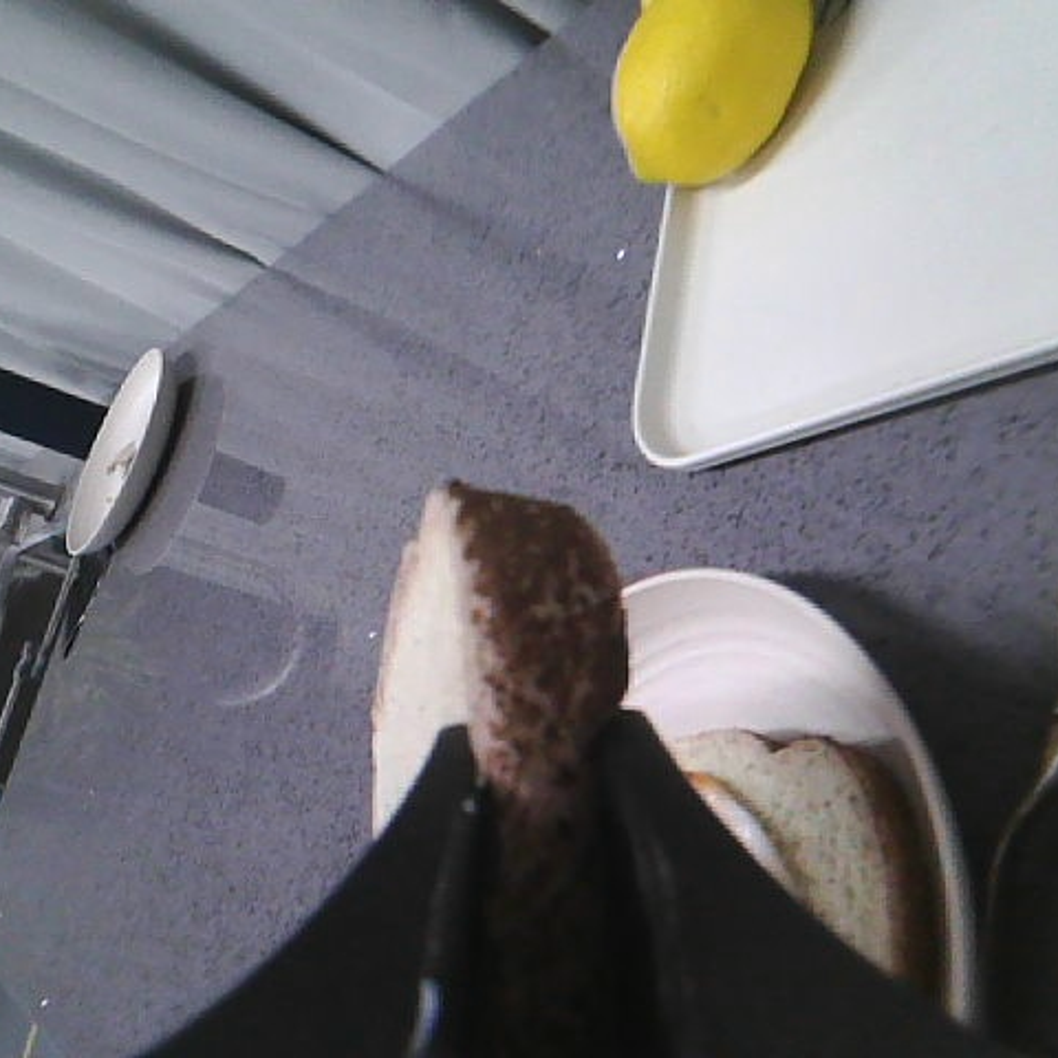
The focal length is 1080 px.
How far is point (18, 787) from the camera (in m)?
0.996
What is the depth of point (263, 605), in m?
0.629
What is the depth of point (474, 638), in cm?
10.0
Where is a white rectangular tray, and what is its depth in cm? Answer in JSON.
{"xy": [997, 188], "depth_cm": 30.7}
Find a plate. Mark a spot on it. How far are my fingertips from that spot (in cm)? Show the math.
Where the fingertips would meet: at (561, 801), depth ≈ 11.7 cm
Plate: at (131, 439), depth ≈ 108.9 cm
Ahead = object depth - fingertip depth = 108.9 - 11.7 = 97.2 cm
Right of the fingertips ≈ -40.5 cm
Down from the fingertips ≈ -9.6 cm
Straight-line distance = √(ahead² + right² + down²) = √(97.2² + (-40.5)² + (-9.6)²) = 105.7 cm
